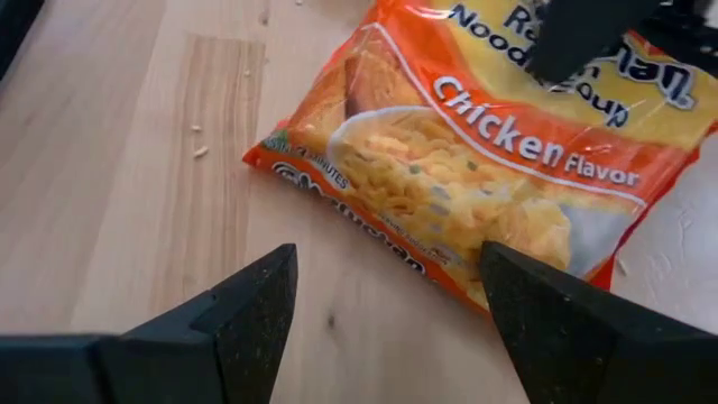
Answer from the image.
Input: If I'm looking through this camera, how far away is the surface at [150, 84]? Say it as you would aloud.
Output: One hundred forty-seven millimetres
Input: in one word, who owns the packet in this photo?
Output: unknown
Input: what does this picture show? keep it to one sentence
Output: a shiny packet of chicken flavor ramen noodle soup lies on a light wooden surface with a few small crumbs around, and dark gripper parts are at the edges of the view.
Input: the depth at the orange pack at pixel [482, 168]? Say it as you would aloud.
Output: One hundred nine millimetres
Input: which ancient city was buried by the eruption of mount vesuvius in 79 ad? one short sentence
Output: pompeii was buried by that eruption.
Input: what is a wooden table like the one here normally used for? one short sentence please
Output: it's normally used as a flat surface to put things on or work at.
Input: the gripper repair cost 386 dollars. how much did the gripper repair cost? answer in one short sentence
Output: the gripper repair cost 386 dollars.
